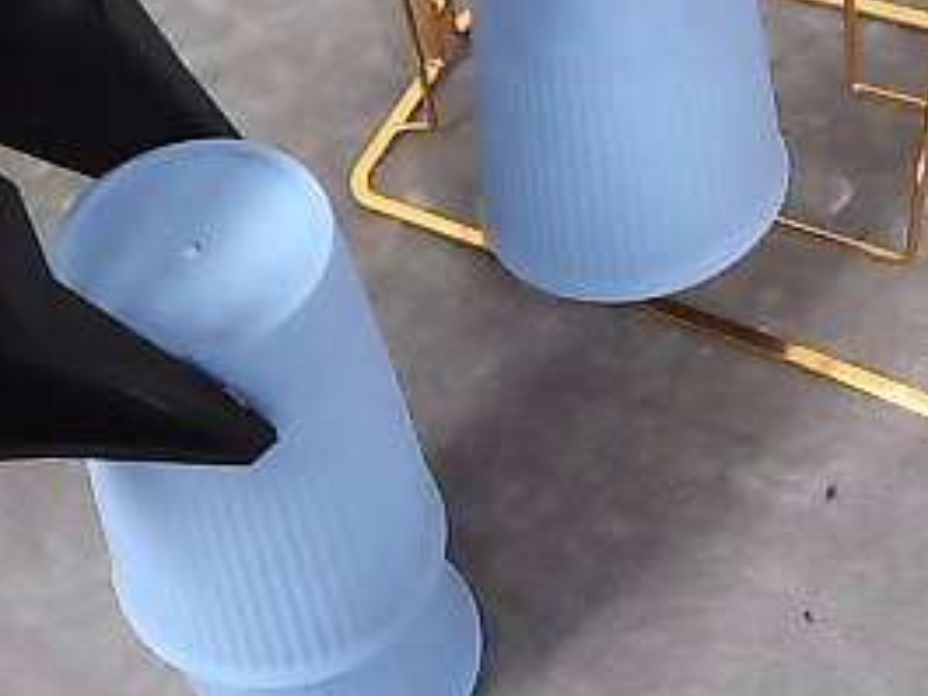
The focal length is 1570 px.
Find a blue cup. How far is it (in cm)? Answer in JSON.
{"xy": [285, 578], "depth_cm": 34.1}
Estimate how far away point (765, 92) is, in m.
0.39
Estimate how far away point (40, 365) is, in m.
0.26
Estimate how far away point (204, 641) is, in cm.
36.3
